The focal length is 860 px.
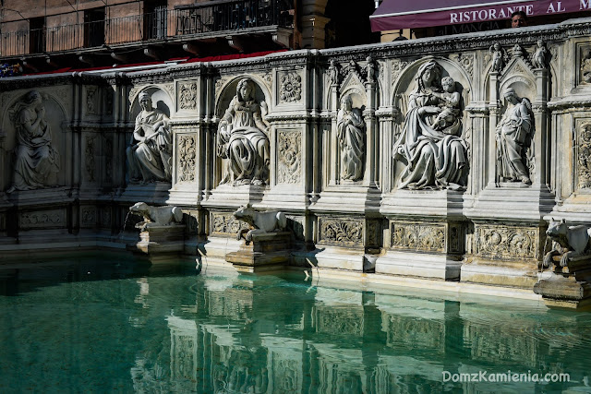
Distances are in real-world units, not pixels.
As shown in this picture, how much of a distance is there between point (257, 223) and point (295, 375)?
559 centimetres

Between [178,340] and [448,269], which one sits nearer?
[178,340]

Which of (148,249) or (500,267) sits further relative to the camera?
(148,249)

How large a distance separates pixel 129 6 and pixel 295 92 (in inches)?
763

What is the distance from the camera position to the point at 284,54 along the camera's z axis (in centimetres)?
1355

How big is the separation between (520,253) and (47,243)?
339 inches

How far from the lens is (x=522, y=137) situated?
441 inches

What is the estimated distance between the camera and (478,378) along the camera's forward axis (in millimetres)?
7504

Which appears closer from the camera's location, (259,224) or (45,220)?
(259,224)

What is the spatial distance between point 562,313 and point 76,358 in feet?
17.9

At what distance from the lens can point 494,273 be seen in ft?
36.8

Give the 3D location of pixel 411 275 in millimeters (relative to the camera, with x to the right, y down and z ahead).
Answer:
(1622, 1099, 11992)

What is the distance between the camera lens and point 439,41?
12.0 meters

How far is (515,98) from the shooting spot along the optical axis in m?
11.3

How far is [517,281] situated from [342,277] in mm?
2763

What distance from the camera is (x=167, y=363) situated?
26.3 ft

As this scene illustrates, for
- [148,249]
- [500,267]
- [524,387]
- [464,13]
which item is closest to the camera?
[524,387]

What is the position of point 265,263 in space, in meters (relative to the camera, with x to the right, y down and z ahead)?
(-0.45, 1.00, 12.87)

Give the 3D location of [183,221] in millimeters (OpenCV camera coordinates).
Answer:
(-1947, 433, 14867)

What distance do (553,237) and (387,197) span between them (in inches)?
124

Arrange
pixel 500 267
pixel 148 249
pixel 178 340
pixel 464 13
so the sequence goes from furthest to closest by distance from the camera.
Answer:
pixel 464 13, pixel 148 249, pixel 500 267, pixel 178 340

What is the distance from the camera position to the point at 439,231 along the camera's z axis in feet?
39.0

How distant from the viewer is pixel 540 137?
1111 cm
